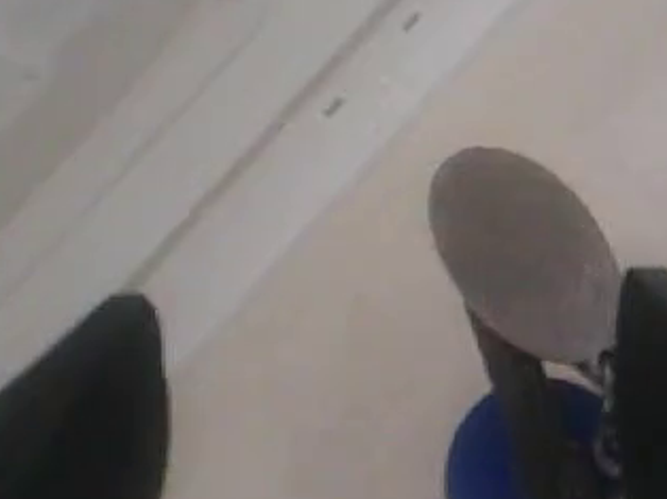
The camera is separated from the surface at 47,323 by 30 cm.
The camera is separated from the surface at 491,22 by 27 cm.
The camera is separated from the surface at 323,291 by 27 cm.
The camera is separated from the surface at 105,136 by 30 cm.
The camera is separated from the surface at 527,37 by 27 cm.
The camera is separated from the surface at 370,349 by 27 cm.
